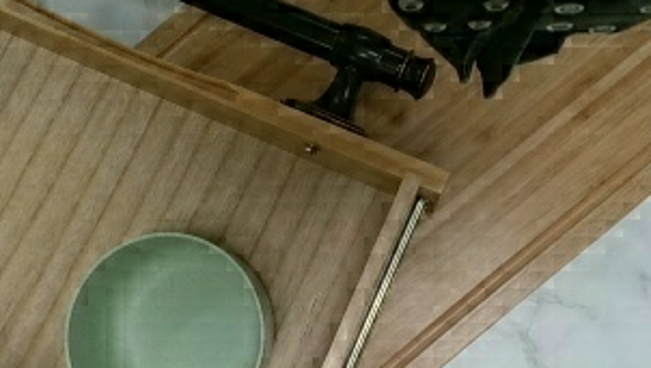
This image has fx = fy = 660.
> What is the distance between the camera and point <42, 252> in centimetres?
43.7 cm
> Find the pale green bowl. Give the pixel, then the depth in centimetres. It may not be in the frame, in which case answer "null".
<167, 334>, 41.7 cm
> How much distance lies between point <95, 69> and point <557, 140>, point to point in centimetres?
30.5 cm
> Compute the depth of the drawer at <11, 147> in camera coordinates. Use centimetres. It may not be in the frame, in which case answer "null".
45.0 cm
